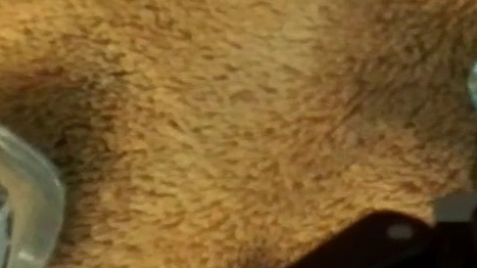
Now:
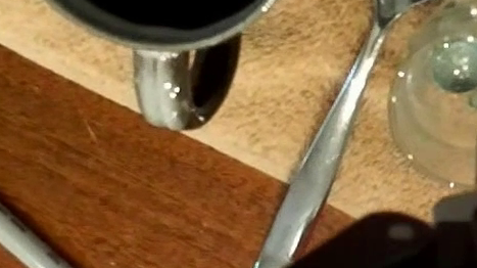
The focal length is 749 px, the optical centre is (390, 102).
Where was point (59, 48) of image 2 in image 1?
out of view
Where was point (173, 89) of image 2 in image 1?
out of view
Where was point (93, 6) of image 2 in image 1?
out of view
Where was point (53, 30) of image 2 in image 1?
out of view
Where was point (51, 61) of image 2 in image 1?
out of view
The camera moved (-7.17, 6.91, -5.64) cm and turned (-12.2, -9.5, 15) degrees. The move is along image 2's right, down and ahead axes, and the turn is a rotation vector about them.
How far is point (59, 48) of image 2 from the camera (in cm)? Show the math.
Same point in image 1: out of view, so can't triangulate
Estimated depth ~ 28.0 cm
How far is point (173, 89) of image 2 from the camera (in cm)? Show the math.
Same point in image 1: out of view, so can't triangulate
Estimated depth ~ 19.2 cm
